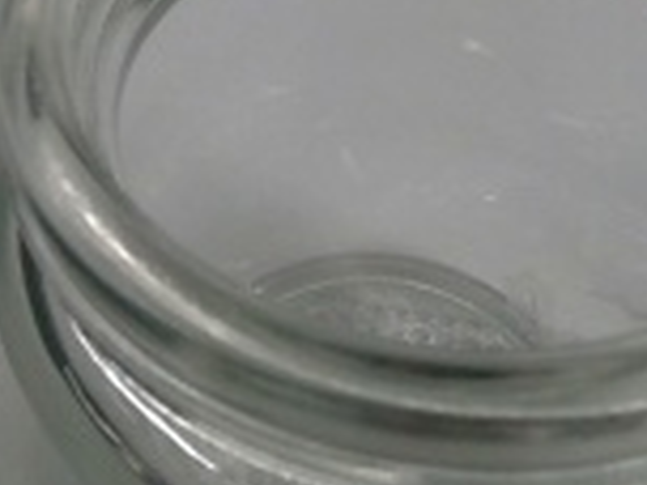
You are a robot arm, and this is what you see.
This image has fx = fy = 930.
Please report the distance between the lens and the point at (453, 95). Use a full sentence.
From where the picture was taken, the point at (453, 95) is about 18.5 centimeters away.
how far is the point at (632, 146) from the point at (529, 244) in real life
Use a full sentence.
The straight-line distance between the point at (529, 244) and the point at (632, 146) is 3.0 centimeters.
Report the depth value at the jar located at (470, 159). Use a full sentence.
From where the picture was taken, the jar located at (470, 159) is about 17.7 centimeters away.
How far is the jar located at (470, 159) located from the point at (317, 227)? Use a full sentence.
The actual distance between the jar located at (470, 159) and the point at (317, 227) is close to 3.3 centimeters.
dist the point at (529, 65) to the point at (457, 125)? Use a full sentence.
From the point at (529, 65) to the point at (457, 125) it is 2.2 centimeters.
